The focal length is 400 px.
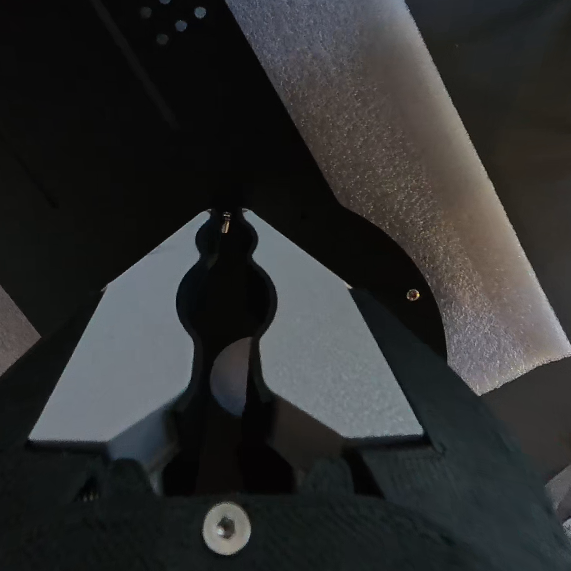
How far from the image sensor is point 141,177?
0.143 metres

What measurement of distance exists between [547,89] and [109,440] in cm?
19.4

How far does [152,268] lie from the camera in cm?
10.0

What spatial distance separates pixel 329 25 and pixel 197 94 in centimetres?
5.5

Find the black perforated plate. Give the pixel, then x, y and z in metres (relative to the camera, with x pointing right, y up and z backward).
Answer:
(44, 38), at (-0.085, 0.087, -0.123)

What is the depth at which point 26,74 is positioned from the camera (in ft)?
0.412

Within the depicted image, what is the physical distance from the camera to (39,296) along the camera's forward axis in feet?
0.495

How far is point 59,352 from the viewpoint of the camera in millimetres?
76

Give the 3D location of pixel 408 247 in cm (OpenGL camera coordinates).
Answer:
(4.9, 1.8, -17.6)

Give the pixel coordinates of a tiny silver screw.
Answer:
(226,223)

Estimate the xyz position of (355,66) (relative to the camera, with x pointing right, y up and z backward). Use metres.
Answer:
(0.025, 0.084, -0.149)

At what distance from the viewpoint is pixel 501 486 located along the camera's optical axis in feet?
0.217

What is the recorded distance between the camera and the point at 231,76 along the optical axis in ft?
0.449

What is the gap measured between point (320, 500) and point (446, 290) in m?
0.145

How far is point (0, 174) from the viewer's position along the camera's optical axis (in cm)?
13.4
